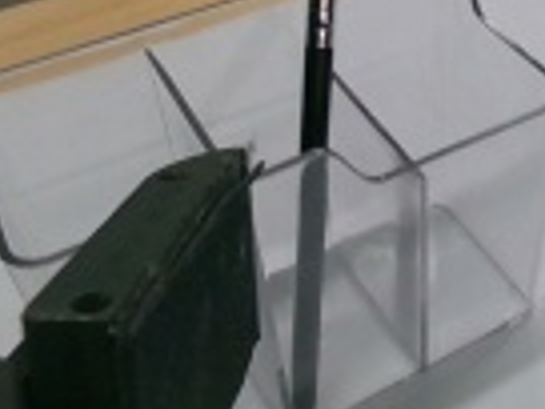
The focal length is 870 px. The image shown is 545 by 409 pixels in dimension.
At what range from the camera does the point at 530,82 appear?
210 millimetres

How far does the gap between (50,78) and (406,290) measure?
3.85 inches

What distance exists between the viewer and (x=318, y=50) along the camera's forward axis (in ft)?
0.704

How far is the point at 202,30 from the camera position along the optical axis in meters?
0.215

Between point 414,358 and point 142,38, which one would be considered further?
point 414,358

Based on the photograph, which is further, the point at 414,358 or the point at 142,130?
the point at 414,358

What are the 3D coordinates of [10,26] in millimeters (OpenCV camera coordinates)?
(-121, -85, 437)

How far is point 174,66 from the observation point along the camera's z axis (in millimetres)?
216

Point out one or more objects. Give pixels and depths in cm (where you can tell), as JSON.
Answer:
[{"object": "clear plastic holder", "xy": [490, 138]}, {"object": "black makeup brush", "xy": [322, 14], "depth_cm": 21.4}]

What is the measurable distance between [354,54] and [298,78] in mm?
17

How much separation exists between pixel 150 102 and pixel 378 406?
10.5cm

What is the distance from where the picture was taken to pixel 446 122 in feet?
0.816

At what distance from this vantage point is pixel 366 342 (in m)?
0.229

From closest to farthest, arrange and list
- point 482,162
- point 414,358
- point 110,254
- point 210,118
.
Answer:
point 110,254
point 482,162
point 210,118
point 414,358

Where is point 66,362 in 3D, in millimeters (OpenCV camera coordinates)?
(-16, 12, 73)

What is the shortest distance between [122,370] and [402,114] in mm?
187

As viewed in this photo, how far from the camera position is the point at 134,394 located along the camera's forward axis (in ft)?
0.239

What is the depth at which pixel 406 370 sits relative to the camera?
24.8cm
